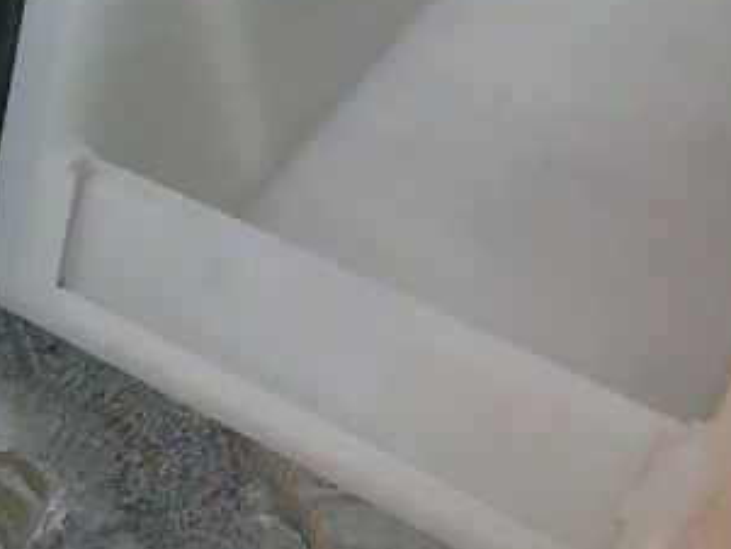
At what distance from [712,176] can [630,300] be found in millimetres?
38

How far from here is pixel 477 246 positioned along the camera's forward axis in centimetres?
19.0

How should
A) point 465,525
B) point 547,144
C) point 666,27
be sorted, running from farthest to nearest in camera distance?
point 666,27
point 547,144
point 465,525

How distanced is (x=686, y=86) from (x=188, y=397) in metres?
0.138

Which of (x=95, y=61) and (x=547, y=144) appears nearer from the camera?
(x=95, y=61)

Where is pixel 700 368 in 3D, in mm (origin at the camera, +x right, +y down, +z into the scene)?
(61, 17, 169)

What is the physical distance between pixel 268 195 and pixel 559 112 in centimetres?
6.7

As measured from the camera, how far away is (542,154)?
0.204 m

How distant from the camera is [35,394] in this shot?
0.178 meters

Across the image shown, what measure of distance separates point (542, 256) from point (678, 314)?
2.9 cm

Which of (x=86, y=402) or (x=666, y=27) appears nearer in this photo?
(x=86, y=402)

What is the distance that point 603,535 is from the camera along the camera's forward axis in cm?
11.1

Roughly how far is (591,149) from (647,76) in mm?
28

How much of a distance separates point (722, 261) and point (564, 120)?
4.9 centimetres

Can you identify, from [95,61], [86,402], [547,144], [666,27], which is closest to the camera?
[95,61]

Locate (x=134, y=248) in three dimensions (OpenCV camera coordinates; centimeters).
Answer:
(-3.3, -0.4, 14.1)

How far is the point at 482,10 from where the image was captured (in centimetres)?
23.5

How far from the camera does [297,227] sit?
0.647 feet

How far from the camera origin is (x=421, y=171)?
0.204 meters

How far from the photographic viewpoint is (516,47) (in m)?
0.226

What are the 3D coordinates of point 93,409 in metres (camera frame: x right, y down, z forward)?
(-0.049, 0.024, 0.175)

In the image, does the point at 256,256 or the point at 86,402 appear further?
the point at 86,402

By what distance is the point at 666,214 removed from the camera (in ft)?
0.628
